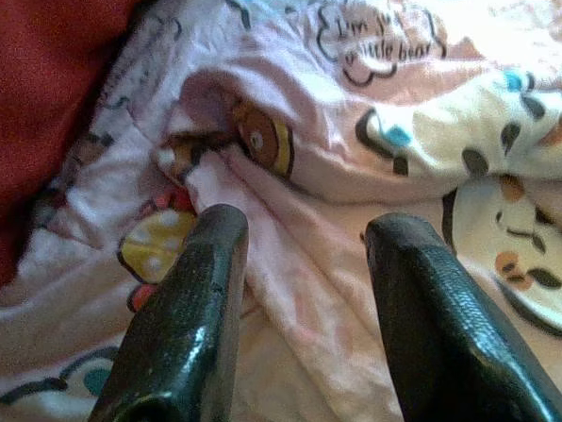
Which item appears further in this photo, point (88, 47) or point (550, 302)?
point (88, 47)

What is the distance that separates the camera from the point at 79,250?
29.5 cm

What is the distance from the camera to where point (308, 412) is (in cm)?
26.5

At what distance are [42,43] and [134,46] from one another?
0.499 ft

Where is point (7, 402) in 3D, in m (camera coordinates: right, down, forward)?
(-0.209, 0.146, 0.288)

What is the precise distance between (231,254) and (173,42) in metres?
0.408

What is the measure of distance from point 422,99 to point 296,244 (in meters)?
0.184

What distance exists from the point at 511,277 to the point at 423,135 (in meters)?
0.128

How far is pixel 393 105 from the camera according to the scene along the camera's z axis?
0.347m

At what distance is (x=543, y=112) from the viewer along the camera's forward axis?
0.263 m

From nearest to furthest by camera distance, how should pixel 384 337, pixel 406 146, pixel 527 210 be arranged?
pixel 384 337 < pixel 406 146 < pixel 527 210

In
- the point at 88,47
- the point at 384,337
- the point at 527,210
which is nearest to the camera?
the point at 384,337

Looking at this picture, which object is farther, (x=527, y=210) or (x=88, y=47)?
(x=88, y=47)

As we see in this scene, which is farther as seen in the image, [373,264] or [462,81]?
[462,81]

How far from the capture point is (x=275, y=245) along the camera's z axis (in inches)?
10.82

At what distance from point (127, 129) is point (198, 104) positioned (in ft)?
0.244

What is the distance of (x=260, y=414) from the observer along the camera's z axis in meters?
0.283

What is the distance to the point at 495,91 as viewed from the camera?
0.263 metres

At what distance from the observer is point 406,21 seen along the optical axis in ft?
1.317

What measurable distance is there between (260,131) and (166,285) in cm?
24.1

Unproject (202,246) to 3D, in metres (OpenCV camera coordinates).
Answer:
(-0.016, 0.007, 0.074)

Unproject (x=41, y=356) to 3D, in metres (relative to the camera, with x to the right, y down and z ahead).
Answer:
(-0.183, 0.111, 0.289)

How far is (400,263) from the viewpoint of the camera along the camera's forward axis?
0.076 meters
